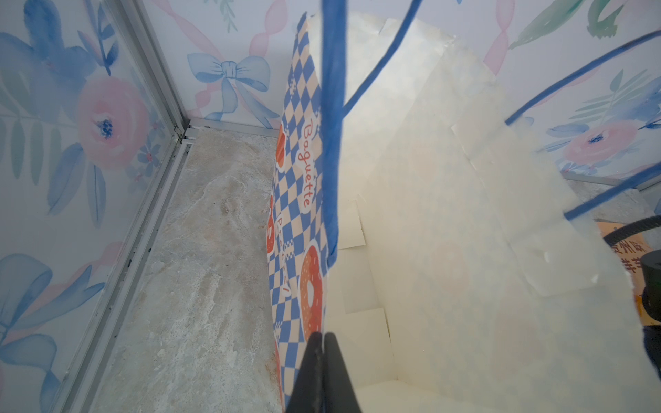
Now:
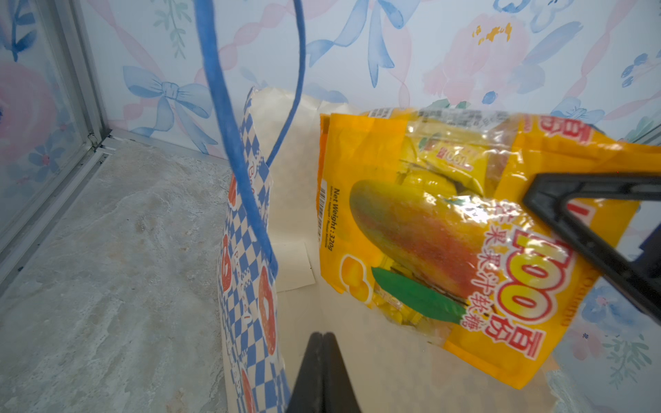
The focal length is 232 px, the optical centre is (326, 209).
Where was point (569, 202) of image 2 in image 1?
moved
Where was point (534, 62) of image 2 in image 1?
out of view
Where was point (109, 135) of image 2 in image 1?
[189, 125]
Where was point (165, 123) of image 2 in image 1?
[230, 104]
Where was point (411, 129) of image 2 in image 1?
moved
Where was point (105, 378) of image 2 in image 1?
[217, 339]
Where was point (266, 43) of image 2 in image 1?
out of view
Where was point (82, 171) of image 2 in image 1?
[175, 162]
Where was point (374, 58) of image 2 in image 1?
out of view
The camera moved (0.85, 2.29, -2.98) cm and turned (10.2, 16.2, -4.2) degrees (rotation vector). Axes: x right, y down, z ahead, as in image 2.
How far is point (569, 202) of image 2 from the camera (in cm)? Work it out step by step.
Match in image 1: it moved, so can't triangulate
Depth: about 10.2 cm
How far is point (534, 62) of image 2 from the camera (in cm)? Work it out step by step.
Match in image 1: out of view, so can't triangulate
Depth: about 45.3 cm
